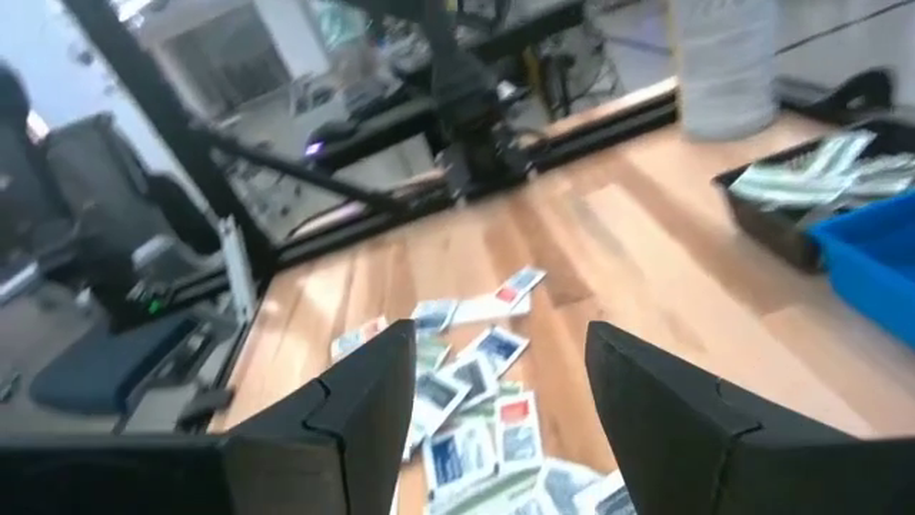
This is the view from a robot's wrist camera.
### left or right to line up w/ the blue bin at pixel (x=865, y=238)?
Right

### How far forward until the jaws are level with the blue bin at pixel (x=865, y=238)? Round it.
21 cm

